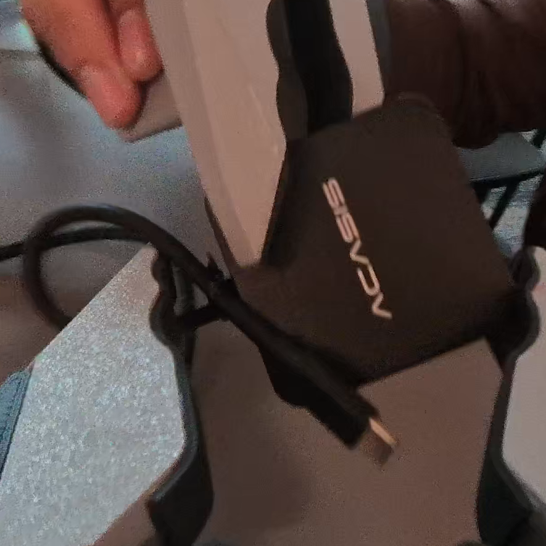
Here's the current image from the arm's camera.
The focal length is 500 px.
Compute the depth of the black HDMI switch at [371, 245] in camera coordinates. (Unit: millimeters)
About 104 millimeters.

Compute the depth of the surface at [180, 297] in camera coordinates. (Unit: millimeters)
About 217 millimeters.

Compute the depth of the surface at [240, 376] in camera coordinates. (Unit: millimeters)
About 217 millimeters.

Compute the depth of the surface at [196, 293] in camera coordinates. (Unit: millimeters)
About 222 millimeters.

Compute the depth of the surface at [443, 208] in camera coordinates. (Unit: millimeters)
About 102 millimeters.

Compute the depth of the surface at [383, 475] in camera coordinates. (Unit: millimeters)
About 194 millimeters.

